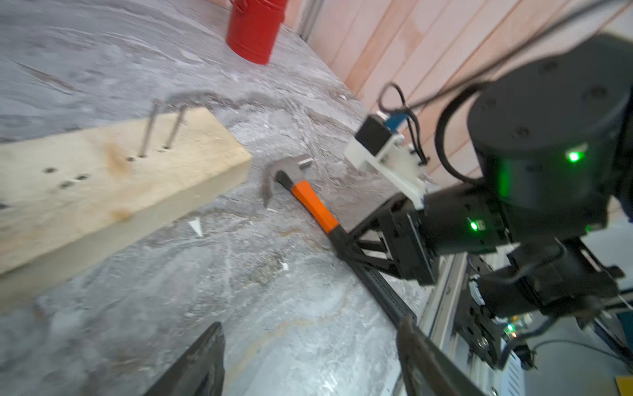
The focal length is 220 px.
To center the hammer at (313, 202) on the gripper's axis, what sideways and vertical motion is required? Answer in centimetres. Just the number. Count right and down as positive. [0.3, 3.8]
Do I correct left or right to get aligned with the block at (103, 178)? left
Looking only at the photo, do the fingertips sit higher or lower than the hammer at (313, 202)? lower
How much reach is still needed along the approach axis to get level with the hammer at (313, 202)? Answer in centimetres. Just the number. 18.6
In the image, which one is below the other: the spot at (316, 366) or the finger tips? the spot at (316, 366)
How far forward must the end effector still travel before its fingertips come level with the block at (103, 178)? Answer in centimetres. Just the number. 8.5
